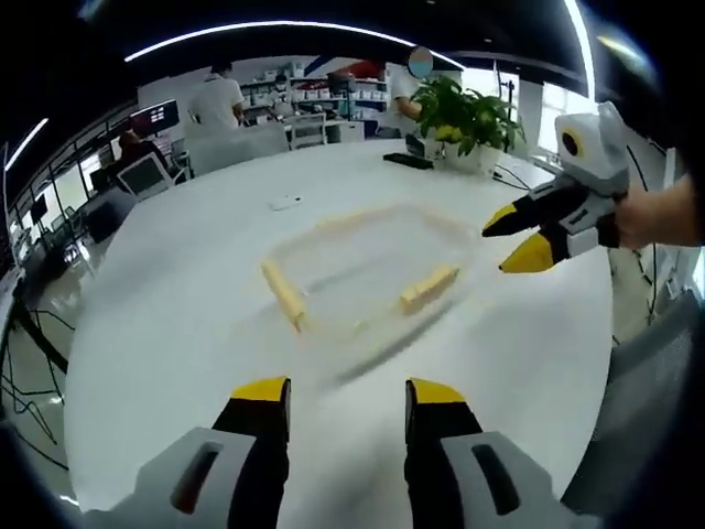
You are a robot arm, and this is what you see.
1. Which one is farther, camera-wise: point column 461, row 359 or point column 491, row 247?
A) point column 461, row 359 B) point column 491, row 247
B)
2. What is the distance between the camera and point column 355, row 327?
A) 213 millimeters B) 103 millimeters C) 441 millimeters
A)
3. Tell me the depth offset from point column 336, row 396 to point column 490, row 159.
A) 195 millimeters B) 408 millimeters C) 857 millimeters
B)
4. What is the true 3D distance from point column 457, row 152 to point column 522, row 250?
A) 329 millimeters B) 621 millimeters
B)
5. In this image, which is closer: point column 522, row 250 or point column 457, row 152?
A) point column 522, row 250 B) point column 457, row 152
A)
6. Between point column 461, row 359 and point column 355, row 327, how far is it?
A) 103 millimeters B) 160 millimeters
A)
